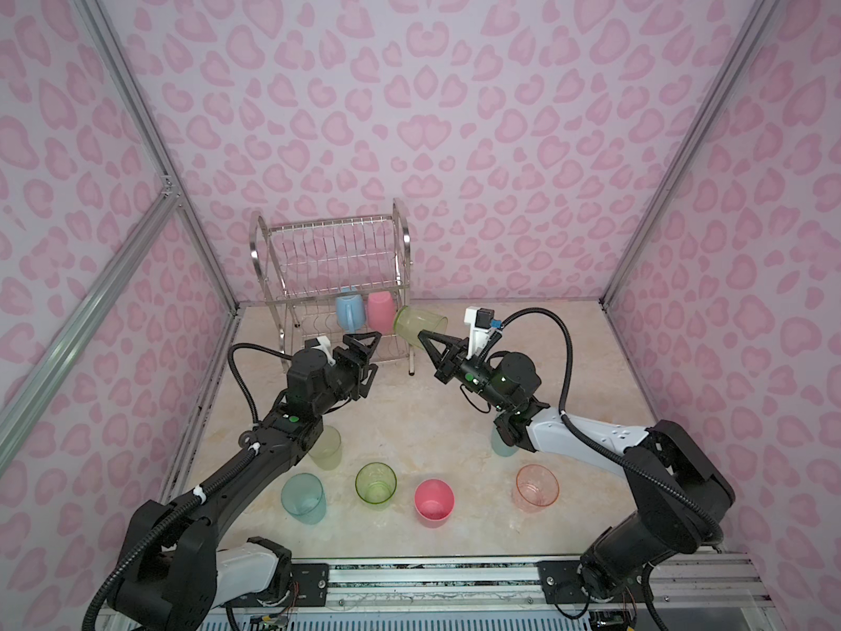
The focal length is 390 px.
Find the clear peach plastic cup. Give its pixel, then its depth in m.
(535, 487), 0.858 m
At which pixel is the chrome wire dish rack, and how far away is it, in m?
(354, 260), 1.173 m
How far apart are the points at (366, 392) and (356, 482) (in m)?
0.184
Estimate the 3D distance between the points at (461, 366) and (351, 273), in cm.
56.1
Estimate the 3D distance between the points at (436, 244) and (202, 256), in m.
0.648
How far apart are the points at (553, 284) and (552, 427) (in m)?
0.725
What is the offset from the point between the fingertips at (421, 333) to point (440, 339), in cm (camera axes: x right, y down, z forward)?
3.5, 1.3, -2.9
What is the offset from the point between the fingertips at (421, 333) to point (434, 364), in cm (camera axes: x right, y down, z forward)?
2.5, 5.9, -1.9
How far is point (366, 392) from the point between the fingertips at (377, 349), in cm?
9.1
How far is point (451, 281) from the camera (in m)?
1.214
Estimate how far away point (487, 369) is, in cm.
70.6
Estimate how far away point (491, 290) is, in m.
1.243
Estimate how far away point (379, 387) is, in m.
1.030
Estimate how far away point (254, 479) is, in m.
0.625
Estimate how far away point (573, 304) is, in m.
1.228
